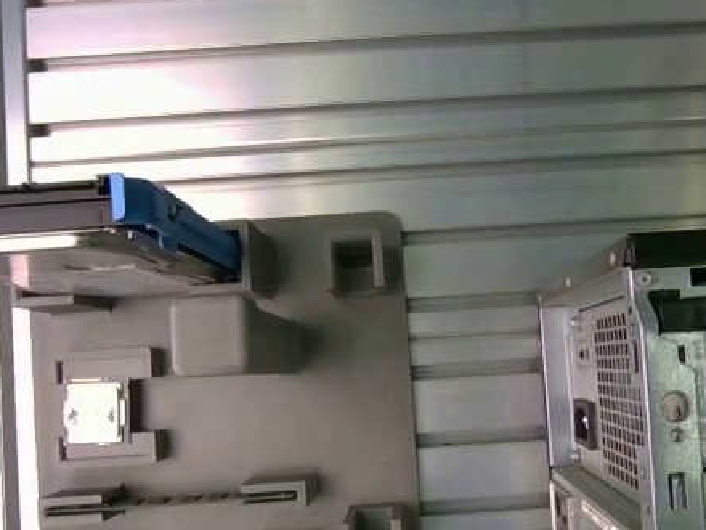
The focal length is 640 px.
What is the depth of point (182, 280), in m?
0.314
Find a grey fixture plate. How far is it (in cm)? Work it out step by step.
Location: (334, 421)
Edges: (35, 411), (410, 393)
Size in the image = √((410 − 35)² + (411 − 393)²) = 375 px
True size ≈ 21.6 cm
Depth = focal length × true size ÷ size in the image = 640 × 21.6 ÷ 375 = 36.9 cm
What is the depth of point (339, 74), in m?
0.379
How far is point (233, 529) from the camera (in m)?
0.362
